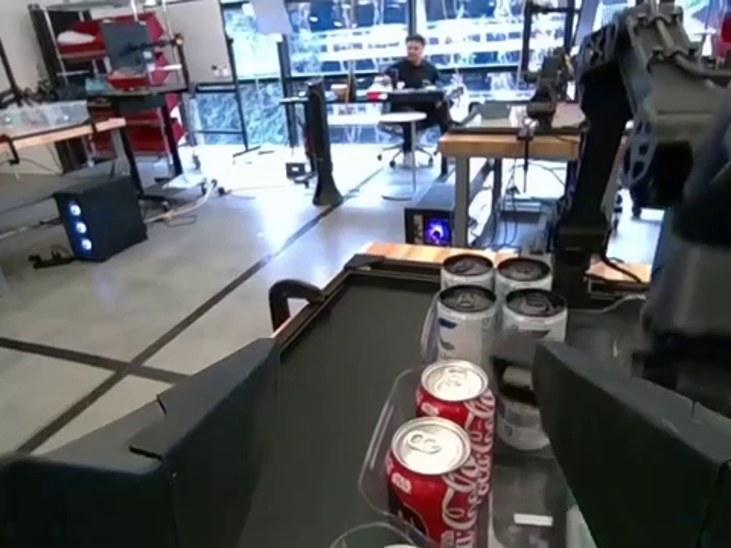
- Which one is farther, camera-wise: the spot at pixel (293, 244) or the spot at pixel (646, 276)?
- The spot at pixel (293, 244).
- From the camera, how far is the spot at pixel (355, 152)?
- Approximately 16.4 feet.
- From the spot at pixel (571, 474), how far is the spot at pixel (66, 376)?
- Approximately 8.5 feet.
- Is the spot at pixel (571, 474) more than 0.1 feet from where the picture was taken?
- Yes.
